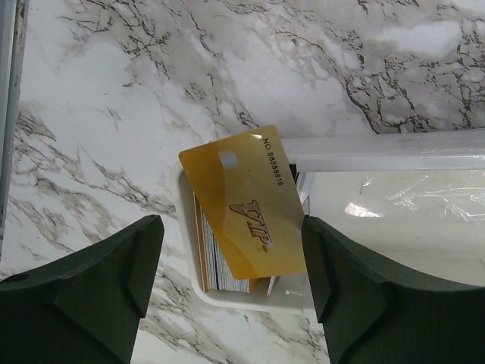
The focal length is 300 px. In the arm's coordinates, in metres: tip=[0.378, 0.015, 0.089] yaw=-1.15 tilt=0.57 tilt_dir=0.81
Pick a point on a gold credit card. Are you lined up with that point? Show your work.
Gold credit card: at (242, 201)
Spot straight below the gripper: (237, 213)
Error right in the image ≈ 0.002 m
Error up in the image ≈ 0.008 m
Image right, in the arm's axes = (cos(yaw), sin(yaw)) = (cos(-1.15), sin(-1.15)) = (0.408, -0.913)
Image up, in the arm's axes = (-sin(yaw), cos(yaw)) = (0.913, 0.408)
Move = error right * image right + error up * image up = 0.002 * (0.408, -0.913) + 0.008 * (0.913, 0.408) = (0.008, 0.001) m
New position = tip + move = (0.378, 0.015) + (0.008, 0.001) = (0.386, 0.016) m
Length of the move = sqrt(0.008^2 + 0.001^2) = 0.008 m
Lined up (within 0.02 m)? 0.008 < 0.02, so yes
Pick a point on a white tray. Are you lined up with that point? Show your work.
White tray: at (379, 152)
Spot straight below the gripper: (237, 213)
Error right in the image ≈ 0.066 m
Error up in the image ≈ 0.037 m
Image right, in the arm's axes = (cos(yaw), sin(yaw)) = (cos(-1.15), sin(-1.15)) = (0.408, -0.913)
Image up, in the arm's axes = (-sin(yaw), cos(yaw)) = (0.913, 0.408)
Move = error right * image right + error up * image up = 0.066 * (0.408, -0.913) + 0.037 * (0.913, 0.408) = (0.061, -0.045) m
New position = tip + move = (0.378, 0.015) + (0.061, -0.045) = (0.439, -0.030) m
Length of the move = sqrt(0.061^2 + (-0.045)^2) = 0.076 m
Lined up (within 0.02 m)? 0.076 >= 0.02, so no
